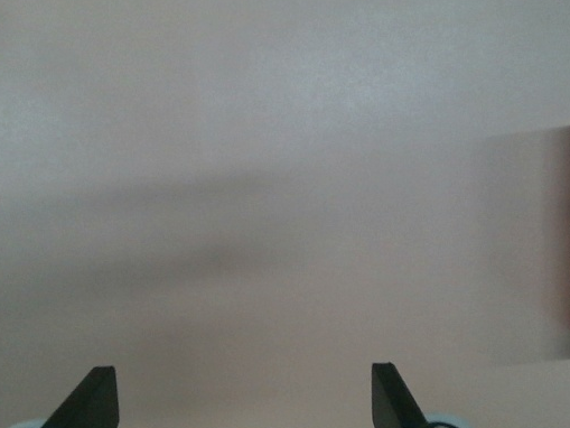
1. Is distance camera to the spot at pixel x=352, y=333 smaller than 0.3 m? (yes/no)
No
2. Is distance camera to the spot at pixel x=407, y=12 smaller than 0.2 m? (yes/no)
No
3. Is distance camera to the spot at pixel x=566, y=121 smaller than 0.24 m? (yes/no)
No
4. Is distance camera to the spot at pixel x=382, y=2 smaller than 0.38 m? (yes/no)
No
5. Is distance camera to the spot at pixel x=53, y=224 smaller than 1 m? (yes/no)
Yes
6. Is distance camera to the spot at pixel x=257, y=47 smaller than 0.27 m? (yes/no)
No
